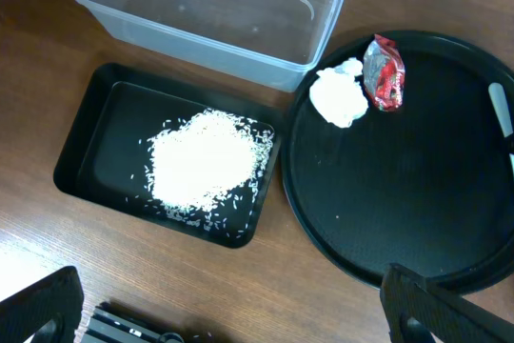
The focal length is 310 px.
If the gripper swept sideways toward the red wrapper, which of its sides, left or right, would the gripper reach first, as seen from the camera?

Left

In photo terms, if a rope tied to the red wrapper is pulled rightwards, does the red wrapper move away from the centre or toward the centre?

Away from the centre

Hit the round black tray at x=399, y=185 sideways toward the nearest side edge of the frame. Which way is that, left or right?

Right

